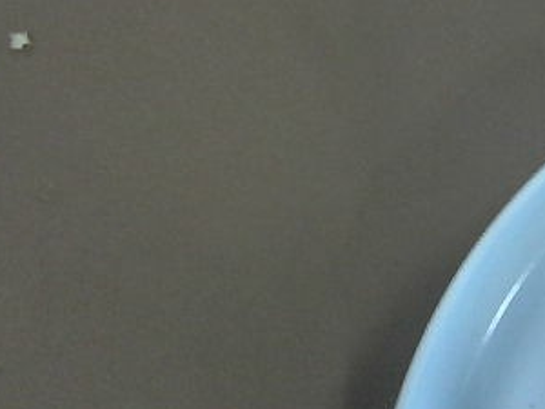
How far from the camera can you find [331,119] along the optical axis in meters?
0.160

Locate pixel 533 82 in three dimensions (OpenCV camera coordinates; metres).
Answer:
(0.050, -0.023, 0.158)

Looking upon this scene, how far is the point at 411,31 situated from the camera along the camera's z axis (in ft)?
0.520

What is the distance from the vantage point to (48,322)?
162mm

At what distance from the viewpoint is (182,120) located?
161 millimetres

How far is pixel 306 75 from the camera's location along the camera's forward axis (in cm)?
16.0

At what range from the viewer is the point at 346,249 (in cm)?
16.0

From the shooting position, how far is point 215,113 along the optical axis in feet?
0.526

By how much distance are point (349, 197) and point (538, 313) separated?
0.133ft

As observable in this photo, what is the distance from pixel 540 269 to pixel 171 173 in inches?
2.77

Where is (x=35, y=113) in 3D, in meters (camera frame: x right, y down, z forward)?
(-0.044, -0.017, 0.162)

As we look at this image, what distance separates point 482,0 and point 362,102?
0.031 meters

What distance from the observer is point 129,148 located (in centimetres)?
16.1

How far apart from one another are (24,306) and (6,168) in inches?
1.01

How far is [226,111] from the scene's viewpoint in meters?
0.160

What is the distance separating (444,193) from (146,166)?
0.056 metres

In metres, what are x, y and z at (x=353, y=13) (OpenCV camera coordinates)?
(0.015, -0.037, 0.159)

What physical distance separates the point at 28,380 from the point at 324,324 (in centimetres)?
5.5
